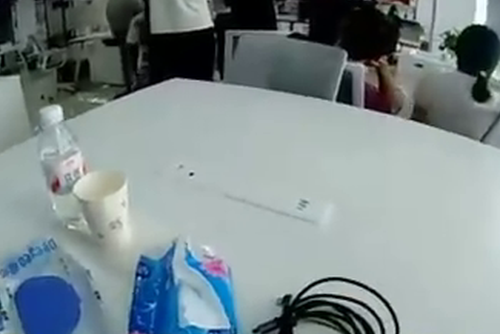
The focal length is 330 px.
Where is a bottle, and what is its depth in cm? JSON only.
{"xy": [63, 163], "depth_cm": 39.3}
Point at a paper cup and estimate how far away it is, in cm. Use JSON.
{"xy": [94, 200], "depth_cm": 37.3}
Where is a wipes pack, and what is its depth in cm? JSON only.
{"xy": [46, 305], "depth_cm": 32.8}
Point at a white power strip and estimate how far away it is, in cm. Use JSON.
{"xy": [274, 200], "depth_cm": 50.8}
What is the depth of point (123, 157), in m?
0.651
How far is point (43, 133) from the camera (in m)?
0.377
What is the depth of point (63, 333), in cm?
29.8
